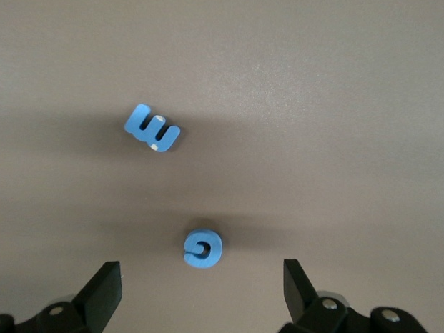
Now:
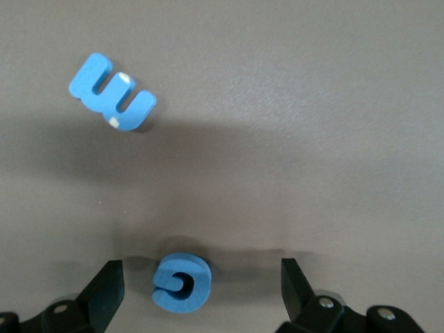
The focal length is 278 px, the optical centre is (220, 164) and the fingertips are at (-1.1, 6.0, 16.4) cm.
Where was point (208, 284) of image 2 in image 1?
[220, 248]
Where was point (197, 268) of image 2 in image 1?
[212, 238]
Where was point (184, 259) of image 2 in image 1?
[203, 232]
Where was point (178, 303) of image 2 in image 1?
[201, 261]
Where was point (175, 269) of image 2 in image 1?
[198, 239]
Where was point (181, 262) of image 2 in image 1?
[202, 234]
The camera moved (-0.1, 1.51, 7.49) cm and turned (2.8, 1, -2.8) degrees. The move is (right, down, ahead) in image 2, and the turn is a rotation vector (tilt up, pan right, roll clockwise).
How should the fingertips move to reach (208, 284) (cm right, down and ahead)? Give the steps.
Match in image 1: (220, 248)
Lens distortion: small
With the camera's turn undone = (220, 248) rotated by (-2.8, -1, 2.8) degrees = (211, 263)
Shift in y = 263 − 284 = -21 px
Pixels from centre = 263 − 164 = 99 px
Depth = (focal length × move down − pixels from centre × move ahead) / shift = (278 × 1.51 − 99 × 7.49) / (-21) = (419.78 − 741.51) / (-21) = -321.73 / (-21) = 15.3 cm
Right of the camera = (x − centre x) × depth / focal length = (208 − 220) × 15.3 / 278 = -0.7 cm
Down from the camera = (y − centre y) × depth / focal length = (284 − 164) × 15.3 / 278 = 6.6 cm
Offset = (right, down, depth) − fingertips = (-0.7, 6.6, 15.3) − (-1.1, 6.0, 16.4) = (0.4, 0.6, -1.1) cm
Is that point where the fingertips would close? yes
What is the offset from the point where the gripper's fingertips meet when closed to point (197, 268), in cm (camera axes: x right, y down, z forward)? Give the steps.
Match in image 1: (212, 238)
Lens distortion: small
With the camera's turn undone = (212, 238) rotated by (-2.8, -1, 2.8) degrees = (203, 252)
Shift in y = 252 − 268 = -16 px
Pixels from centre = 252 − 164 = 88 px
Depth = (focal length × move down − pixels from centre × move ahead) / shift = (278 × 1.51 − 88 × 7.49) / (-16) = (419.78 − 659.12) / (-16) = -239.34 / (-16) = 15.0 cm
Right of the camera = (x − centre x) × depth / focal length = (197 − 220) × 15.0 / 278 = -1.2 cm
Down from the camera = (y − centre y) × depth / focal length = (268 − 164) × 15.0 / 278 = 5.6 cm
Offset = (right, down, depth) − fingertips = (-1.2, 5.6, 15.0) − (-1.1, 6.0, 16.4) = (-0.1, -0.4, -1.4) cm
Is that point where the fingertips would close? yes
